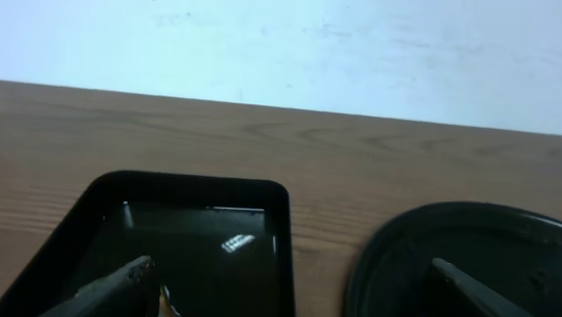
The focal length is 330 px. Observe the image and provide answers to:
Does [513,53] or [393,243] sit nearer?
[393,243]

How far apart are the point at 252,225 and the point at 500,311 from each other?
28.9 cm

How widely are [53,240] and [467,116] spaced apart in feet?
2.164

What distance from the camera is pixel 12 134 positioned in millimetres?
449

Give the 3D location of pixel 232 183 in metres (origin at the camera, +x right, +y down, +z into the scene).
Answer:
(-0.049, 0.026, 0.341)

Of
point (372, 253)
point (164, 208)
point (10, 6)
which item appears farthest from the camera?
point (10, 6)

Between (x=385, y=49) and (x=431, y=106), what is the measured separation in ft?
0.481

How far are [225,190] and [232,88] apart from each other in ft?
0.973

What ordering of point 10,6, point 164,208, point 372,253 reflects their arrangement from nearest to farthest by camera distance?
point 372,253
point 164,208
point 10,6

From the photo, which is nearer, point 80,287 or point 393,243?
point 80,287

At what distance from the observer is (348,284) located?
27.9 centimetres

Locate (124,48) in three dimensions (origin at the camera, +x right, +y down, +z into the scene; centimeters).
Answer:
(-26.2, -18.4, 55.9)

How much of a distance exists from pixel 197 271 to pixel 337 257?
0.430 ft

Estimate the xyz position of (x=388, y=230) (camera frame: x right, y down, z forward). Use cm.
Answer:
(10.9, 7.3, 33.2)

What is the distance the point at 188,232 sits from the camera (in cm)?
32.4

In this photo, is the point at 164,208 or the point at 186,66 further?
the point at 186,66

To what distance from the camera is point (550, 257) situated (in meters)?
0.340

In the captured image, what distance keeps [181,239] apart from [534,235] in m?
0.384

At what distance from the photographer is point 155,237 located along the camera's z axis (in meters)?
0.315

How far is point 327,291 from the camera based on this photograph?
0.937 ft

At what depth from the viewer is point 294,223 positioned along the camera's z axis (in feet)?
1.161

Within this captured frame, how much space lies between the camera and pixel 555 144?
1.973 feet

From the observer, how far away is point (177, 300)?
0.864ft
